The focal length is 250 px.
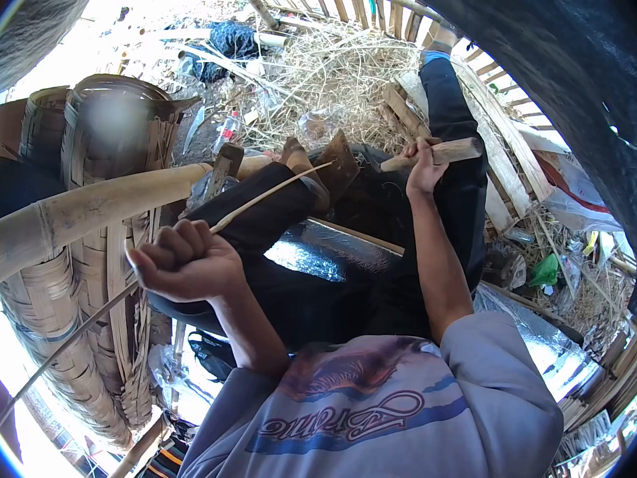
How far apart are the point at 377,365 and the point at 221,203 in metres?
0.331

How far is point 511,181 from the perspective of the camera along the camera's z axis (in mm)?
600

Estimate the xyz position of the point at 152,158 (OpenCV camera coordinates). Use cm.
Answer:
(-38.4, -18.4, 44.8)

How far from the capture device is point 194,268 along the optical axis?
7.39 inches

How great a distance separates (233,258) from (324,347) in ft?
0.731

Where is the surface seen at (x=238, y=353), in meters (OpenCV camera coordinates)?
(-0.104, 0.150, 0.282)

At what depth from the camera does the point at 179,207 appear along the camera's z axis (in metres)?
0.620

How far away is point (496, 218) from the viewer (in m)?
0.609

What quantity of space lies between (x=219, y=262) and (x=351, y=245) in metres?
0.366

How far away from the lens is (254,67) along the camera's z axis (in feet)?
3.147

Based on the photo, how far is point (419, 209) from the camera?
40.6 cm

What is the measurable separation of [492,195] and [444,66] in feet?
1.363

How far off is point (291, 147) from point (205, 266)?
0.508 metres

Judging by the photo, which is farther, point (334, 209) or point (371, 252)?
point (334, 209)

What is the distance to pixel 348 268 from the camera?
1.786ft

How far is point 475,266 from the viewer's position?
1.304ft

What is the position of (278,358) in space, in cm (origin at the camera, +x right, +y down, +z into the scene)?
(-5.2, 15.7, 29.3)

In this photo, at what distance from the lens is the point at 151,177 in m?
0.402

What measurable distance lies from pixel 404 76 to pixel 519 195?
0.540 m
